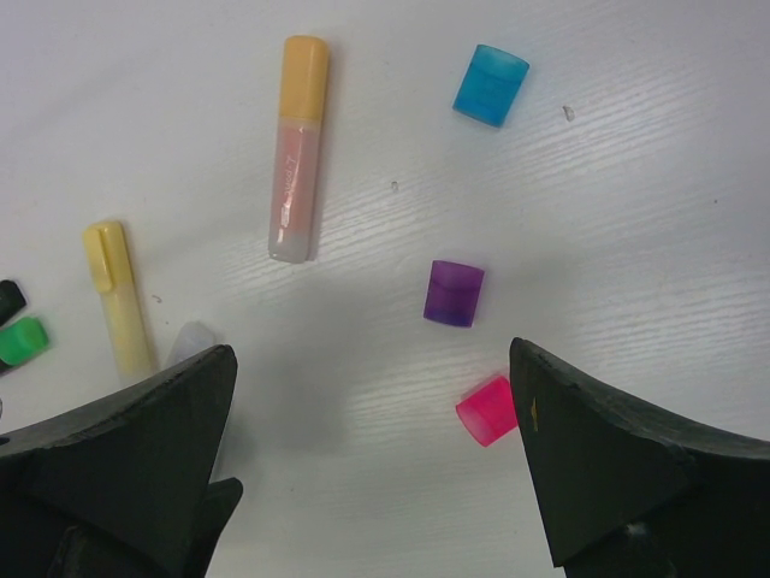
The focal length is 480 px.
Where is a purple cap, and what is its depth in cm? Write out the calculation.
Location: (455, 283)
Endpoints: (446, 324), (459, 264)
Span in the image = √((459 − 446)² + (324 − 264)²) = 61 px
Physical span ≈ 3.1 cm
Distance = focal length × physical span ÷ span in the image = 480 × 3.1 ÷ 61 = 24.4 cm
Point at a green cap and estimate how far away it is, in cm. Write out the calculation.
Location: (25, 337)
Endpoints: (10, 325), (30, 358)
Span in the image = √((30 − 10)² + (358 − 325)²) = 39 px
Physical span ≈ 2.7 cm
Distance = focal length × physical span ÷ span in the image = 480 × 2.7 ÷ 39 = 33.2 cm
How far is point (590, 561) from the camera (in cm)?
9.1
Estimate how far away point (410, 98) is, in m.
0.24
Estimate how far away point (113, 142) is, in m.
0.30
